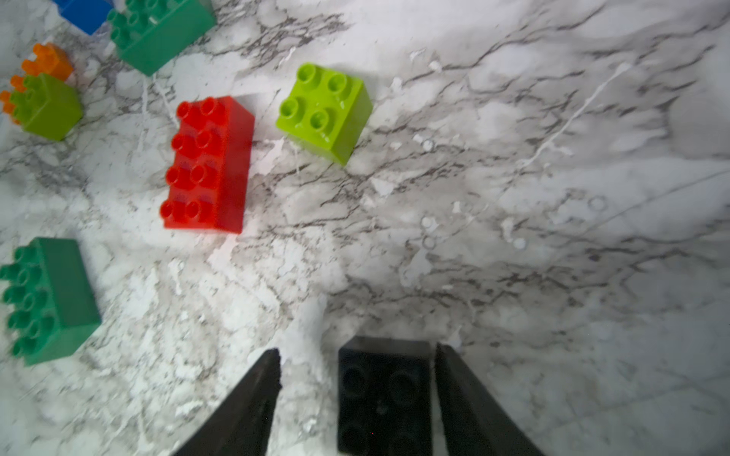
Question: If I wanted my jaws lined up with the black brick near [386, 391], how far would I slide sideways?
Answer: 0.9cm right.

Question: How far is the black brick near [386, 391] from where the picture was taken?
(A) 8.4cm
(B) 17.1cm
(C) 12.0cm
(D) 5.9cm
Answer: (A)

